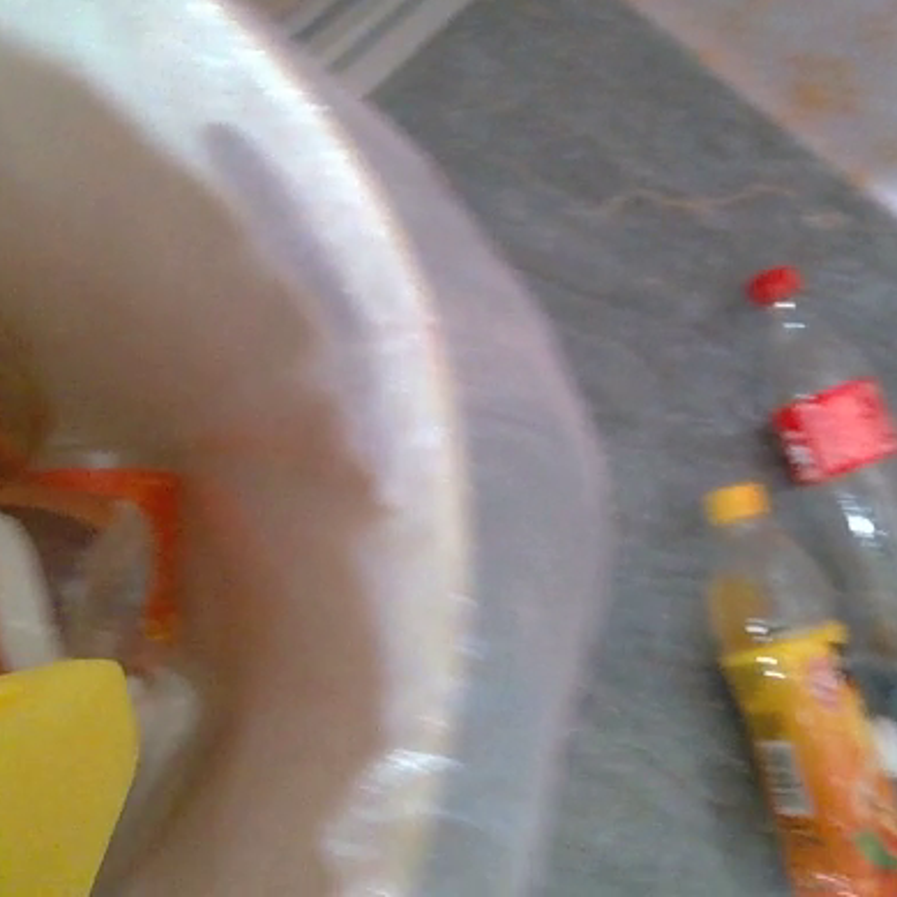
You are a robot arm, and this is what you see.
Query: Is the claw currently positioned right of the white cap at x=895, y=748?
Result: no
Query: Tell me: does a rightward step of the gripper take it toward the orange juice bottle?
Result: yes
